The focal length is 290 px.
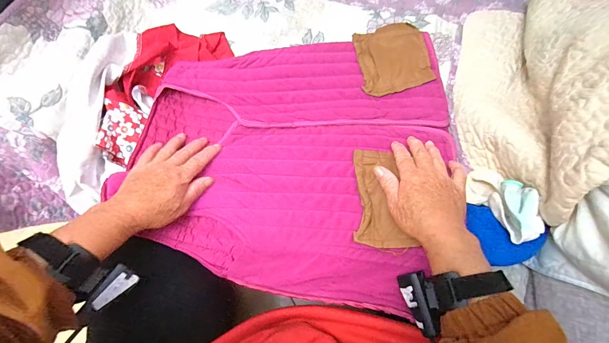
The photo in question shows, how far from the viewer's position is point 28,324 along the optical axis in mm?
250

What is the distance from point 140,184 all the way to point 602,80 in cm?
54.1

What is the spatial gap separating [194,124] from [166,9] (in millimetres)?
314

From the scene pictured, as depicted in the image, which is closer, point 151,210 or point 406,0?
point 151,210

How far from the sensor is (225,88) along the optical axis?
19.72 inches

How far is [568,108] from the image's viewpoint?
330 millimetres

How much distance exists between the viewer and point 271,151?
0.459 m

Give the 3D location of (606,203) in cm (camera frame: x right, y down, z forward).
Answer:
(28.7, 3.0, 27.9)

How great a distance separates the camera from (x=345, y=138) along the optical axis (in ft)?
1.482

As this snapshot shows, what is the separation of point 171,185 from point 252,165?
11.7 cm

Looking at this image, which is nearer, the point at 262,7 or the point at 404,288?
the point at 404,288

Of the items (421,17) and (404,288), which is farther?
(421,17)

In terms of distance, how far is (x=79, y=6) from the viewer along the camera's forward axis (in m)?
0.518

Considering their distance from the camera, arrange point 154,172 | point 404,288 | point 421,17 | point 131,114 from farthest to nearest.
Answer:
point 421,17
point 131,114
point 154,172
point 404,288

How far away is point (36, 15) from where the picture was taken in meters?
0.479

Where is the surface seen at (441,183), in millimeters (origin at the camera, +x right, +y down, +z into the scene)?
(172, 15, 369)

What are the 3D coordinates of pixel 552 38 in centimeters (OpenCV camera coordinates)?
(36.3, -19.5, 43.1)

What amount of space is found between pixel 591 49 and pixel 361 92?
0.943 ft

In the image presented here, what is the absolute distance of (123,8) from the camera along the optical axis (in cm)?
56.8

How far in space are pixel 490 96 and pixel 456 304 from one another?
1.108 feet

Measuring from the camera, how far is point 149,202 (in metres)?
0.368

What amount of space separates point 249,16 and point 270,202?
412 millimetres

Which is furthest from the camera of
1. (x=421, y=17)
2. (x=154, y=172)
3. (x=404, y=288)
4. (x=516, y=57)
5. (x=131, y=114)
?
(x=421, y=17)
